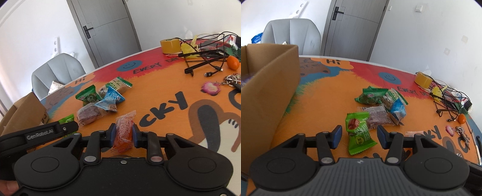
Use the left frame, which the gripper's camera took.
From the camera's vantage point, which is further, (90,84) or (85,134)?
(90,84)

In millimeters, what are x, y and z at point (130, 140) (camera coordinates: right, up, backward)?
(7, -47, -121)

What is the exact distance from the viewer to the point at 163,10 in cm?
73.7

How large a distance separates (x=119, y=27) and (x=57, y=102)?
5.587 feet

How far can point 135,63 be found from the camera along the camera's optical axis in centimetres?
39.6

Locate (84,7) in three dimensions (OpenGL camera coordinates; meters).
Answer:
(-0.627, 1.452, -1.241)

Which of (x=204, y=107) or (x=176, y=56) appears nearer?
(x=204, y=107)

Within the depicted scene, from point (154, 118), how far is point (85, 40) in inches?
71.54

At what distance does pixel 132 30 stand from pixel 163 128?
6.294 feet

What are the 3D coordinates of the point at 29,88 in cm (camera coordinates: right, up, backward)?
(-191.4, 21.1, -166.3)

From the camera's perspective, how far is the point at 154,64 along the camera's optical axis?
0.344 meters

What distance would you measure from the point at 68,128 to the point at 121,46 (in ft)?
6.132

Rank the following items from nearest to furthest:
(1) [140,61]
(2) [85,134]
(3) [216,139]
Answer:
1. (3) [216,139]
2. (2) [85,134]
3. (1) [140,61]

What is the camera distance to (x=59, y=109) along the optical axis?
1.036 feet

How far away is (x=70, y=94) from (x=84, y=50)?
155.7cm

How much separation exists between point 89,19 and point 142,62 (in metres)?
1.623

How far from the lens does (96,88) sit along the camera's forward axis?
33.3cm

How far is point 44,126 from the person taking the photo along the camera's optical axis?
0.100 meters

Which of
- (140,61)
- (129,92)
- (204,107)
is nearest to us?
(204,107)

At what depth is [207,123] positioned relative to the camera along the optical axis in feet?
0.427

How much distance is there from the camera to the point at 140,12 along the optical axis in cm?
113.7

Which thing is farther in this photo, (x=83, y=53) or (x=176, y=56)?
(x=83, y=53)

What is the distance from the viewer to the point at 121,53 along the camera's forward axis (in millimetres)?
1824
